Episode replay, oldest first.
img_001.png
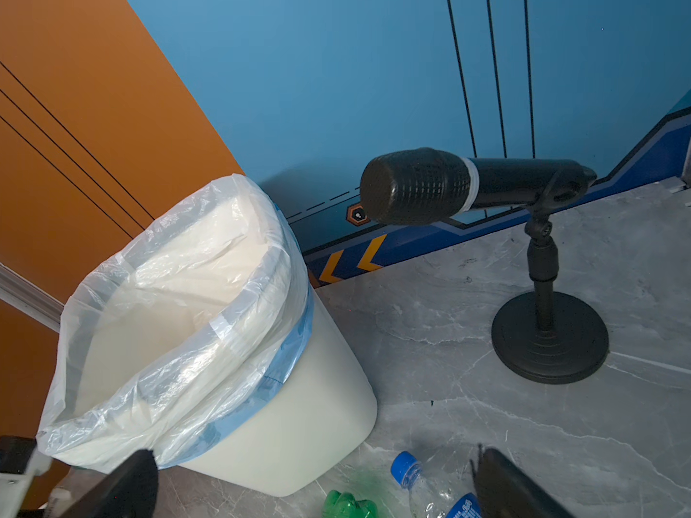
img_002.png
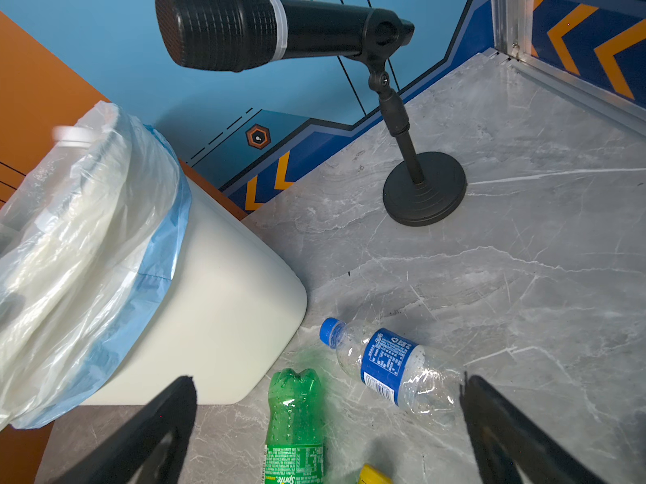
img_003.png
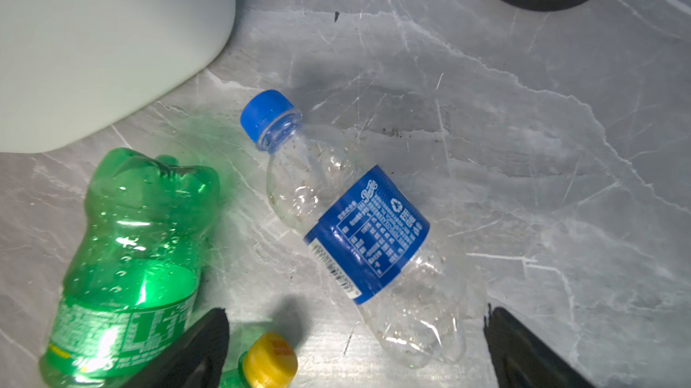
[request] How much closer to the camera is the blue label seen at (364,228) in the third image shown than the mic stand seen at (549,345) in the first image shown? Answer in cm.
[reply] 24.7 cm
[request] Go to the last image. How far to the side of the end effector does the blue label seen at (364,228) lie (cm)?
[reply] right by 0.5 cm
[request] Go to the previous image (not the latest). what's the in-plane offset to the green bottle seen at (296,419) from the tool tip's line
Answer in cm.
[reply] left by 3.0 cm / down by 19.9 cm
